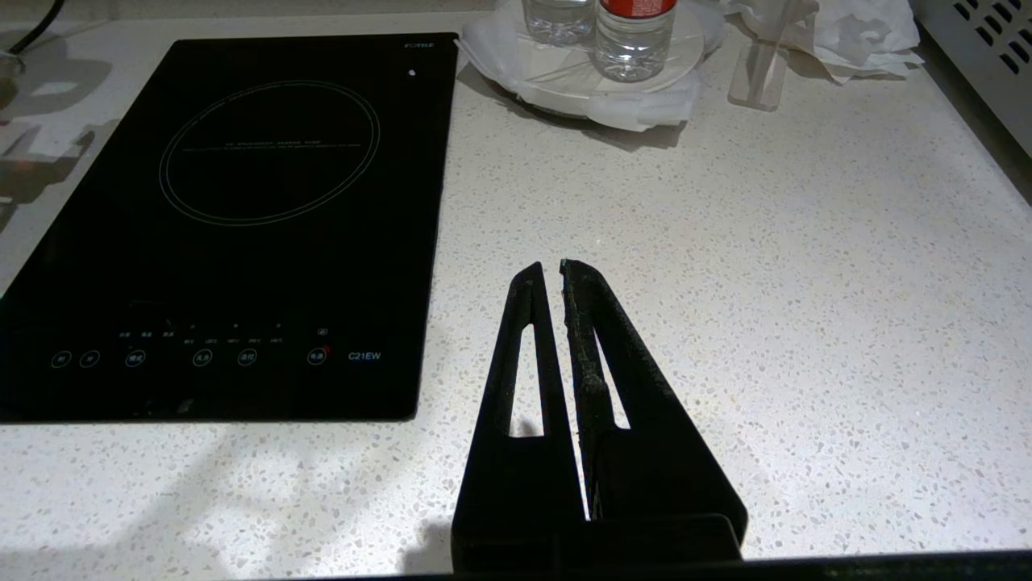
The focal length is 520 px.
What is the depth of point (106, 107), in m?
0.494
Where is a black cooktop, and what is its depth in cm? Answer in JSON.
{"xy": [216, 299], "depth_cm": 35.9}
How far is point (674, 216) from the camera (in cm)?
39.9
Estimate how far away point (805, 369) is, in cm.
32.5
